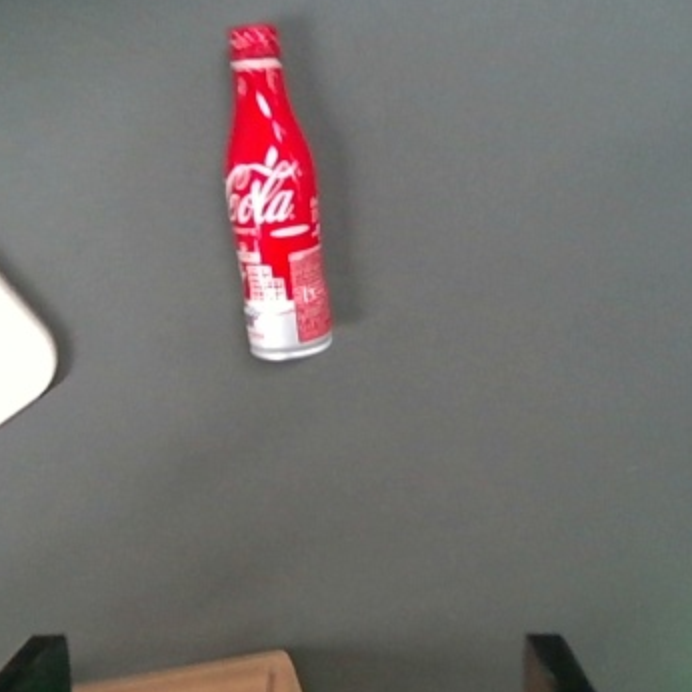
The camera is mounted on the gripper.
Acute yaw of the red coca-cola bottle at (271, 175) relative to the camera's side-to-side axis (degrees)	84
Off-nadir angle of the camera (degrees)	17
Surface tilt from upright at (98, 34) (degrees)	90
